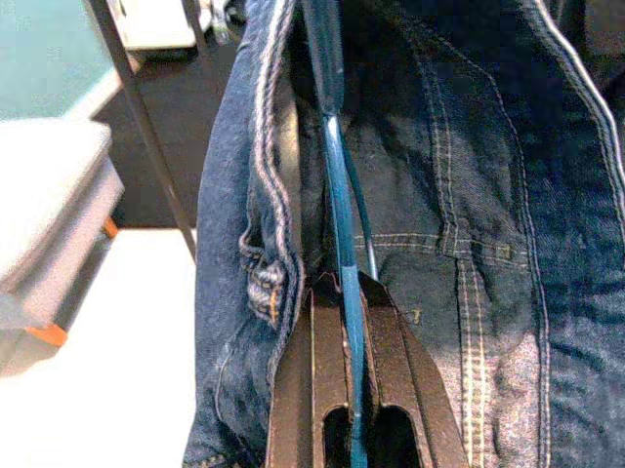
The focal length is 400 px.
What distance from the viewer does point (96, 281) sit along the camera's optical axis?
3.416 feet

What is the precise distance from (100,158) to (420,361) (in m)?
1.035

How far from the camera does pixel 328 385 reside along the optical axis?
0.068m

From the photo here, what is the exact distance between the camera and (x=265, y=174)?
3.77 inches

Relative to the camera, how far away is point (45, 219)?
0.789m

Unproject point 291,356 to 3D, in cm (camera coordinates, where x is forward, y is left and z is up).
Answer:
(7.4, 0.4, -2.4)

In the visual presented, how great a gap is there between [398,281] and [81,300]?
1070 mm

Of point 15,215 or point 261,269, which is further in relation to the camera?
point 15,215

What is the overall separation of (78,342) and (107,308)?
0.320 feet

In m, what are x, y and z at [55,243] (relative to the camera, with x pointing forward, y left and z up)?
(0.823, 0.541, -0.028)

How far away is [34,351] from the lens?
919 mm

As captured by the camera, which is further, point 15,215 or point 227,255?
point 15,215

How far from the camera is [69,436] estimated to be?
0.796 meters

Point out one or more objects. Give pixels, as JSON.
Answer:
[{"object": "thin blue wire hanger", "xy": [336, 195]}]

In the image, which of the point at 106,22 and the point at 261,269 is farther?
the point at 106,22

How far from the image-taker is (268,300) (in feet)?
0.316

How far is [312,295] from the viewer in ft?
0.278
